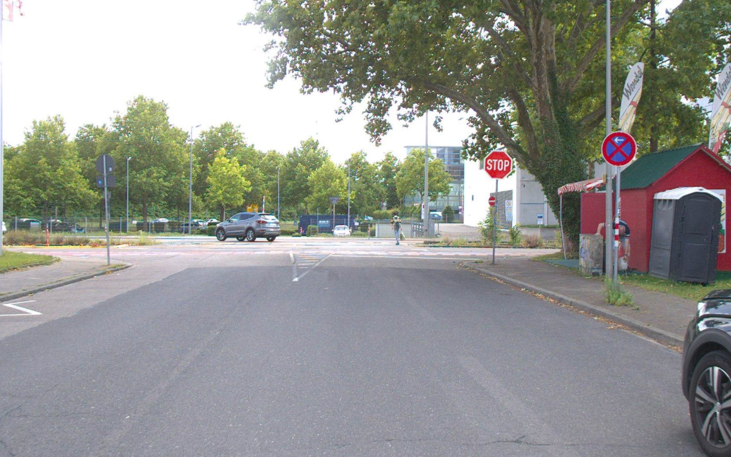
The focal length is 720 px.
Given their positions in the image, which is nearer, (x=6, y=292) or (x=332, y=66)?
(x=6, y=292)

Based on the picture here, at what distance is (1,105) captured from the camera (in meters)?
21.3

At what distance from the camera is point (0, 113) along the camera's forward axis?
69.9ft

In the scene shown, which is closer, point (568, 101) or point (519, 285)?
point (519, 285)

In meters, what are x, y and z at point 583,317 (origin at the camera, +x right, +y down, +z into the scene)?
(3.53, 1.36, 11.64)

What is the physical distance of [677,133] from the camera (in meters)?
25.8

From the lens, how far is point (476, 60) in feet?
111

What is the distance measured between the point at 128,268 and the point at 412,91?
1139 centimetres

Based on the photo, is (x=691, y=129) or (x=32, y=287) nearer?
(x=32, y=287)

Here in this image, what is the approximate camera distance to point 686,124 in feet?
77.9

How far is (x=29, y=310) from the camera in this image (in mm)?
11896

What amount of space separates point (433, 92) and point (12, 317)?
19.5m

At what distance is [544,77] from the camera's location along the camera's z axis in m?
22.6

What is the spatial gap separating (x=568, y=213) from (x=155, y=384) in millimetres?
19673

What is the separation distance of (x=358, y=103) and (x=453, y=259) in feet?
21.4

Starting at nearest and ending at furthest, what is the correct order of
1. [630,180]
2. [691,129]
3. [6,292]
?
1. [6,292]
2. [630,180]
3. [691,129]

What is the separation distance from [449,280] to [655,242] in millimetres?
5146

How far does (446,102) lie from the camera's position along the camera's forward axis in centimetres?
2865

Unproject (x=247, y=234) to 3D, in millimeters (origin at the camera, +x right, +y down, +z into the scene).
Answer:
(-7097, 328, 43144)

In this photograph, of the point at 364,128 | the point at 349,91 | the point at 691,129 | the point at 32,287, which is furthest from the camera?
the point at 364,128

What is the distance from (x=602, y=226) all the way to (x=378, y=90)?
13.6m

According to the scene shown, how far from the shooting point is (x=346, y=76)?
2611cm

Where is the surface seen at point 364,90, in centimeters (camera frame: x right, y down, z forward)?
(-4, -533, 2887)
